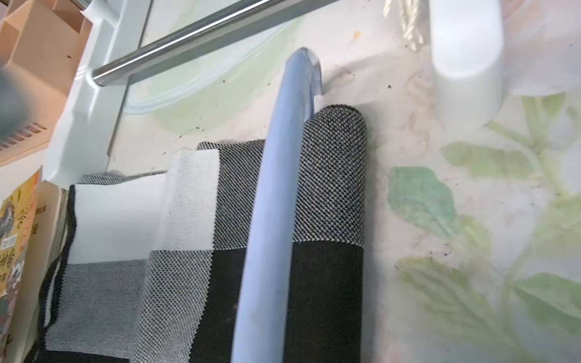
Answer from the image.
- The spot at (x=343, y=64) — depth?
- Roughly 25.3 cm.
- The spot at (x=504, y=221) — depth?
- Roughly 15.7 cm.
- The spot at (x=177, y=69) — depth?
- Roughly 36.5 cm.
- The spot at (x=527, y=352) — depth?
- Roughly 13.0 cm.
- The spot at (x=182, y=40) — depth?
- Roughly 31.3 cm.
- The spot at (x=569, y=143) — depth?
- Roughly 15.9 cm.
